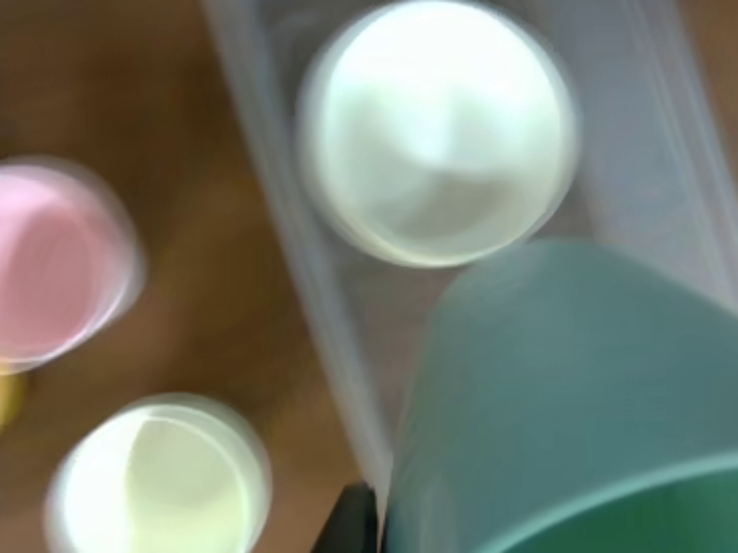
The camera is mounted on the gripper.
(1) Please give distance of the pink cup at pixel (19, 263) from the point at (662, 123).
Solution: 350 millimetres
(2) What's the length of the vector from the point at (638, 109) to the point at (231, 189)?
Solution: 242 millimetres
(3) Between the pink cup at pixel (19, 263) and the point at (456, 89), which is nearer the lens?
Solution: the pink cup at pixel (19, 263)
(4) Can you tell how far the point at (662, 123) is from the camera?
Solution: 383 millimetres
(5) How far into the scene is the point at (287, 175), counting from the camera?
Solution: 356 millimetres
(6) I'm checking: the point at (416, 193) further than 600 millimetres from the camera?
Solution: no
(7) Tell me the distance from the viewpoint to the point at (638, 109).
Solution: 382 millimetres
